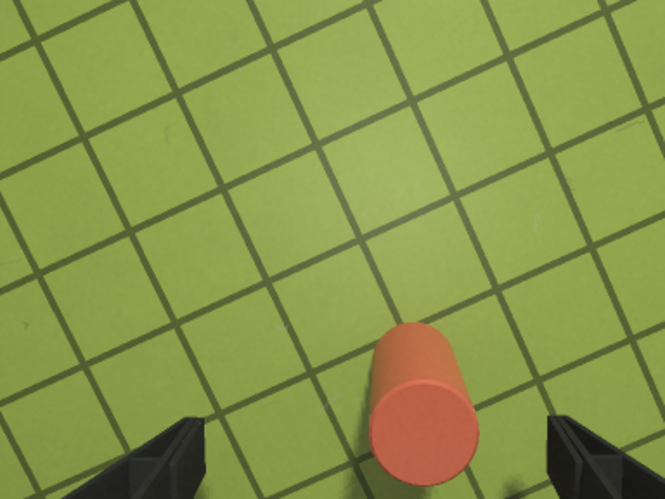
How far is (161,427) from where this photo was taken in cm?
20.8

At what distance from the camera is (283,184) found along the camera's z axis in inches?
7.70

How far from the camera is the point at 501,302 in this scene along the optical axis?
19.6cm

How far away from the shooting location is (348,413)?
8.01 inches

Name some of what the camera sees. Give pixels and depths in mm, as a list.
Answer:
- cylinder (419, 408): 148 mm

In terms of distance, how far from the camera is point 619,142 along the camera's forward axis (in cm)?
18.7
